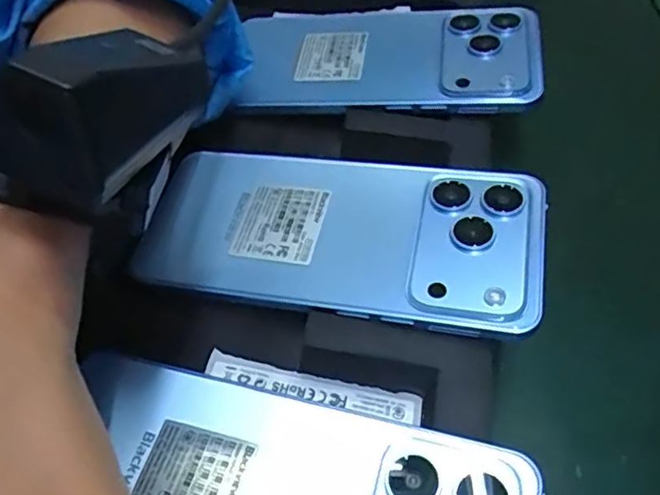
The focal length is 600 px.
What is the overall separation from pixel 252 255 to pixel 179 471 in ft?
0.286

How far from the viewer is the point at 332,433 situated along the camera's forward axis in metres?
0.195

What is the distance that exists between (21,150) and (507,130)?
22.1 cm

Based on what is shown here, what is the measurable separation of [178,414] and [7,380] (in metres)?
0.076

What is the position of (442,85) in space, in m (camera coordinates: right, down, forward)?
(0.053, -0.077, 0.287)

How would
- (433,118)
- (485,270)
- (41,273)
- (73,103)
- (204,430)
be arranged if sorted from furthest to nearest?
(433,118) > (485,270) > (204,430) > (41,273) > (73,103)

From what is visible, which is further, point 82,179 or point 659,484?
point 659,484

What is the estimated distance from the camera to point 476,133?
290 mm

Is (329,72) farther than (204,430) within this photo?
Yes

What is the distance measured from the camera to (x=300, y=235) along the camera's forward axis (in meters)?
0.247

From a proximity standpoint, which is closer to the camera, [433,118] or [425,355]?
[425,355]

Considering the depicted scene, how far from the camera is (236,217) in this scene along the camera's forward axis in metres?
0.257

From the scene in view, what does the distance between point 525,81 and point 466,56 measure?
1.42 inches

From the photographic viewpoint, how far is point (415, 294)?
0.724 ft

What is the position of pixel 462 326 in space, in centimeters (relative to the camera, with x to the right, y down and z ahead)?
(4.8, 2.8, 21.7)

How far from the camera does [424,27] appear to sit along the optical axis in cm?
32.3

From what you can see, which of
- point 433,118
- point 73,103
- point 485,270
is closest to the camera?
point 73,103

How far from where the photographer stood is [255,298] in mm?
233

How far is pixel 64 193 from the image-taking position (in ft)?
0.466

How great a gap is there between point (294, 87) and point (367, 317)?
14.1 centimetres

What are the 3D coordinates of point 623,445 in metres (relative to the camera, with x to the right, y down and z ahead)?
(0.115, 0.077, 0.237)

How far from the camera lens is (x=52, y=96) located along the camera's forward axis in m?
0.128

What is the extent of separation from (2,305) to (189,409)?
3.17 inches
